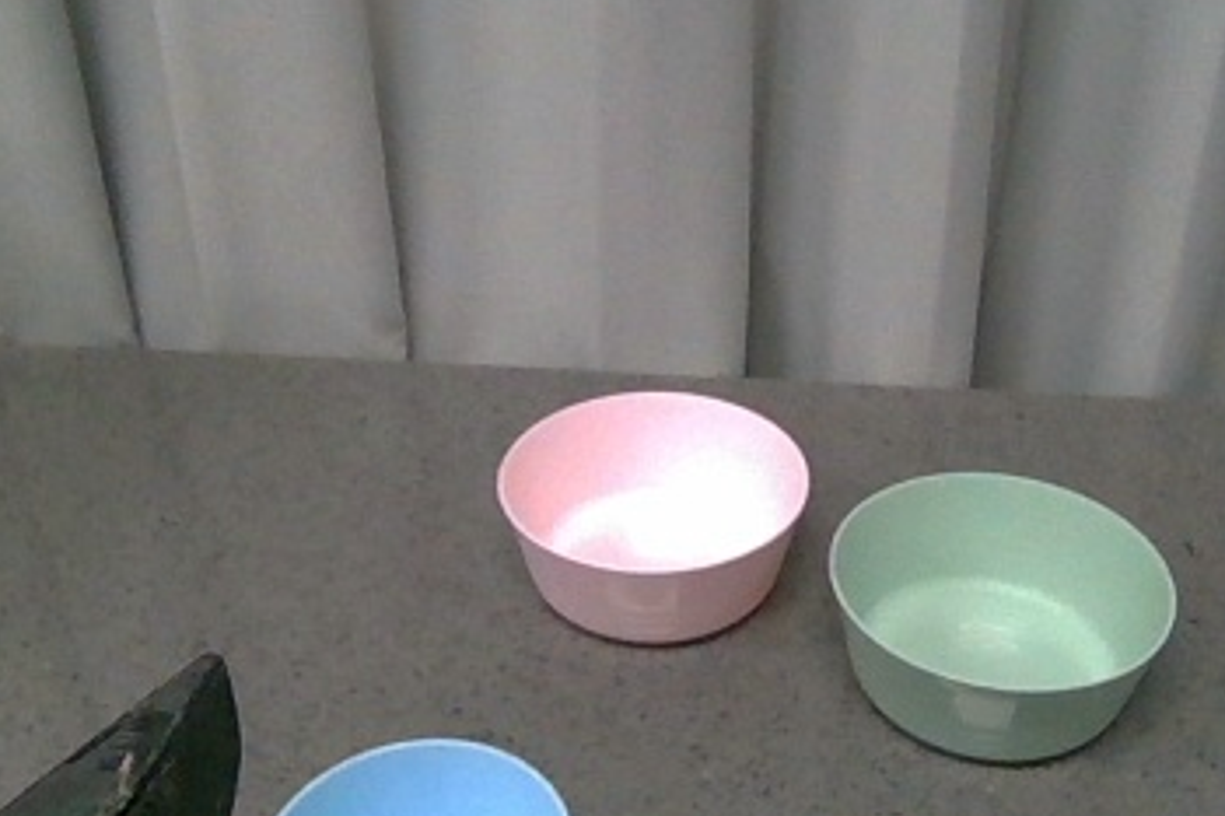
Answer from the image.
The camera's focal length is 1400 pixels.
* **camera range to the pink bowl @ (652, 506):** 58.8 cm.
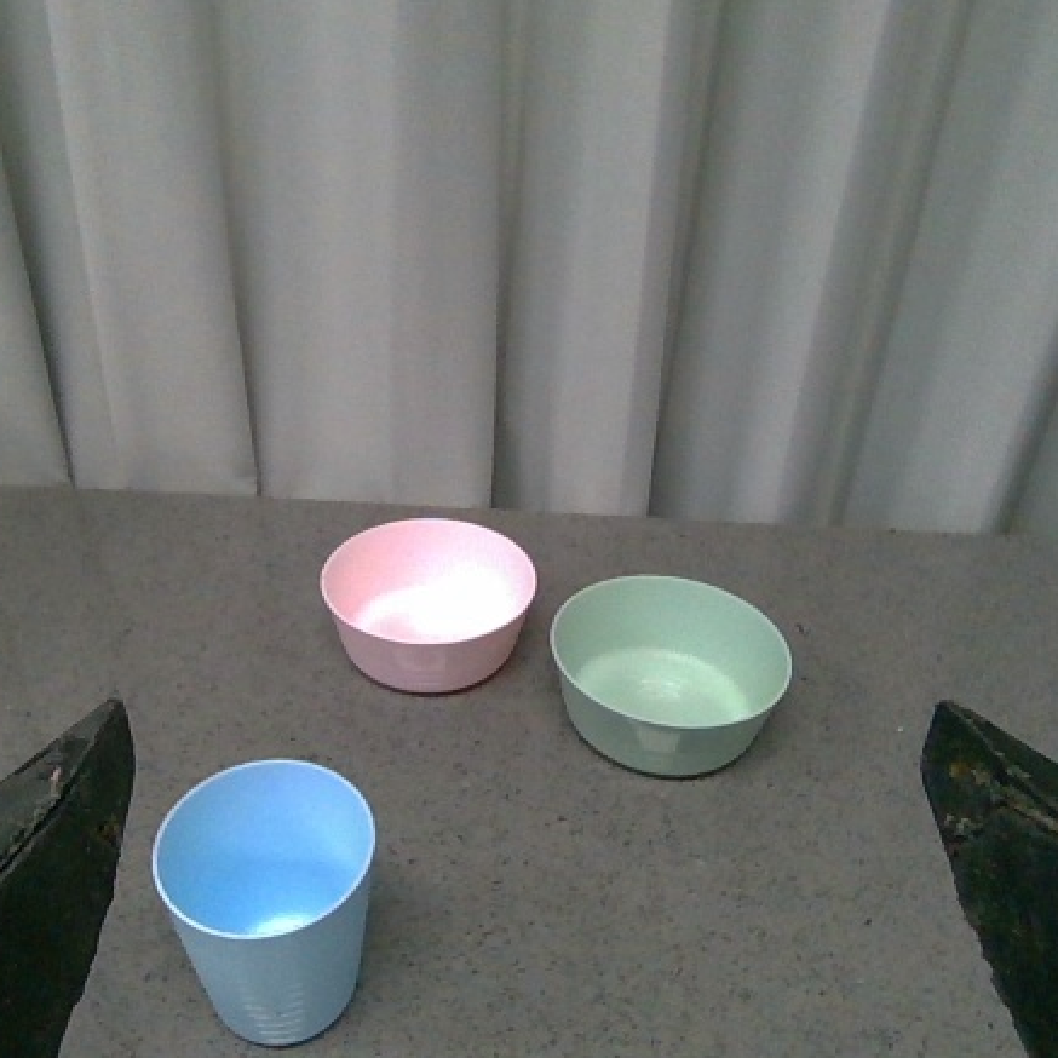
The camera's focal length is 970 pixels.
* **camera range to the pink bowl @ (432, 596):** 58.7 cm.
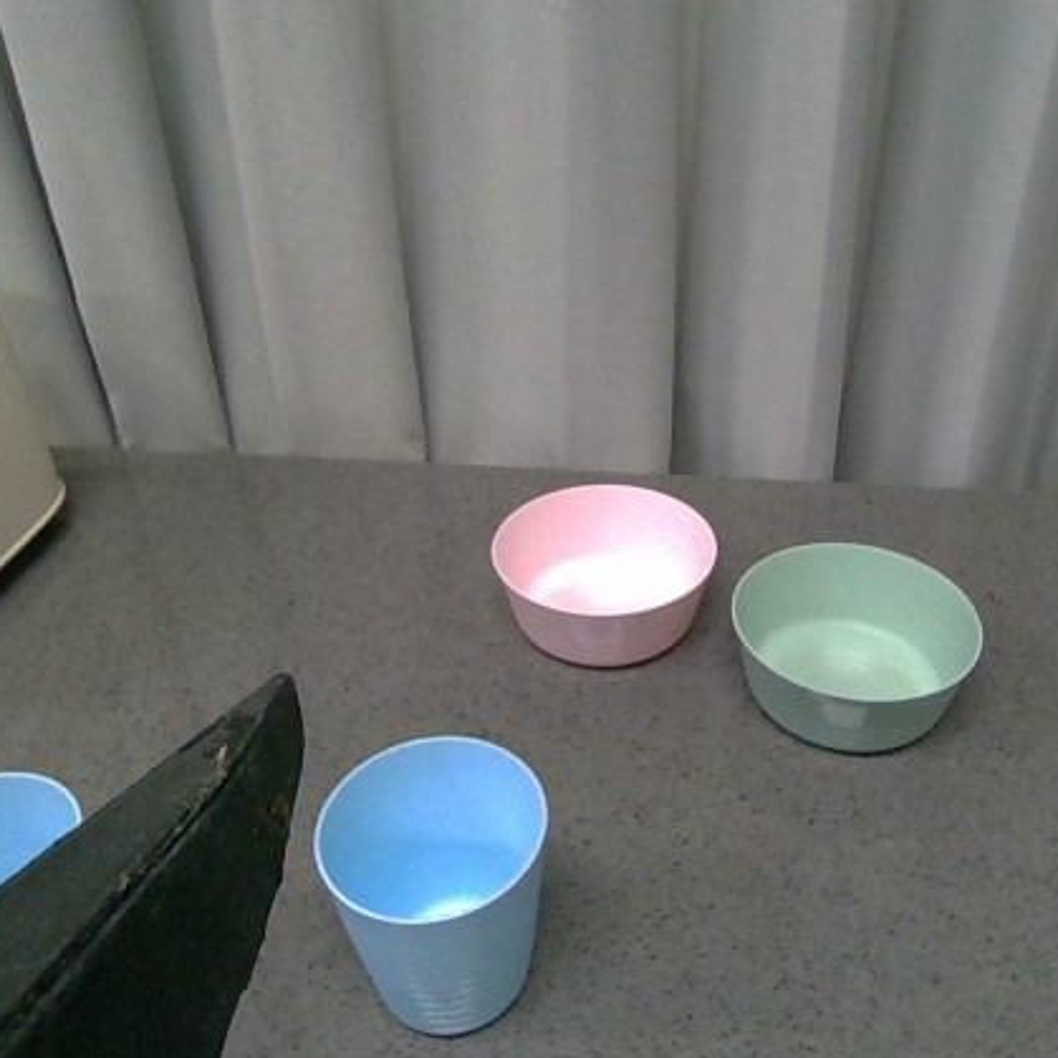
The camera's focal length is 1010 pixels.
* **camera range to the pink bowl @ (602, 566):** 58.7 cm.
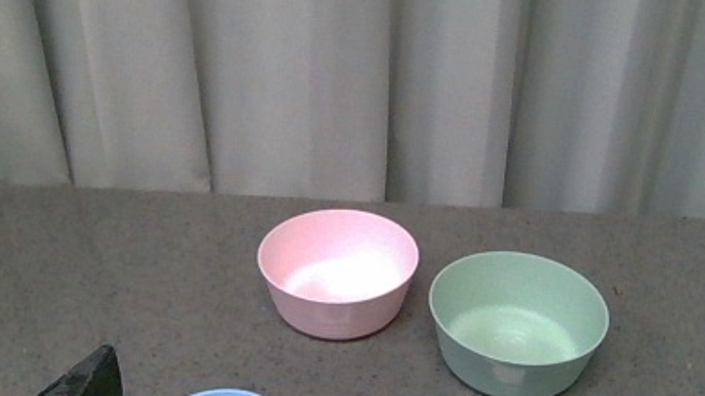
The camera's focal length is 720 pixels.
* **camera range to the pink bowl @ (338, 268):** 58.7 cm.
